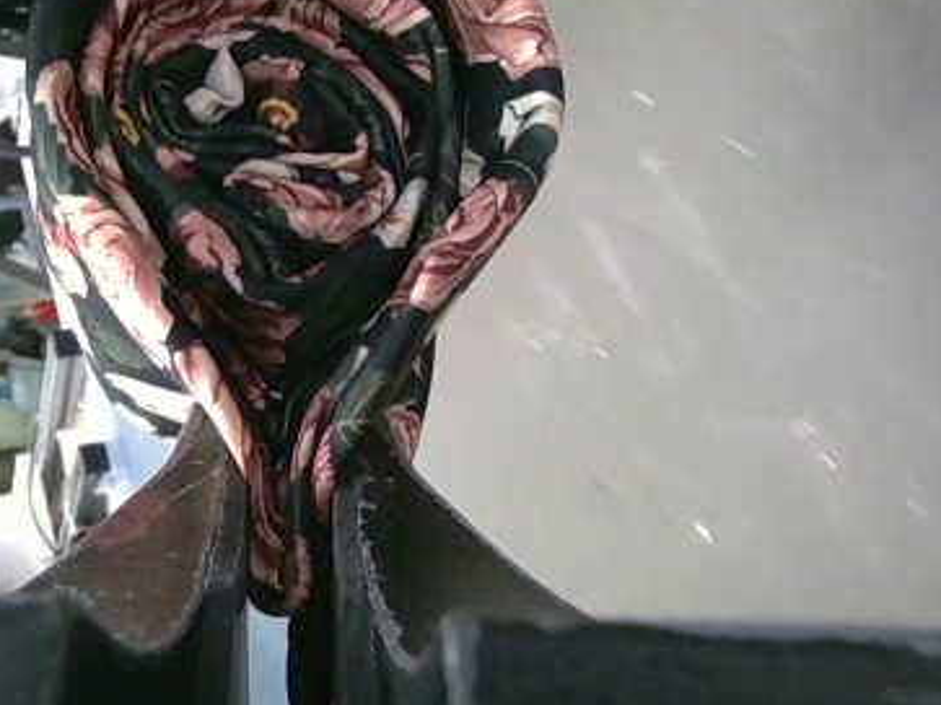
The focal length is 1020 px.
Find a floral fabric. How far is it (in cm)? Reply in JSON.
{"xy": [302, 81], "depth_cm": 13.8}
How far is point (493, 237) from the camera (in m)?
0.121
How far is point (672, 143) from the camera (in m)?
0.250
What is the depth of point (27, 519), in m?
1.114
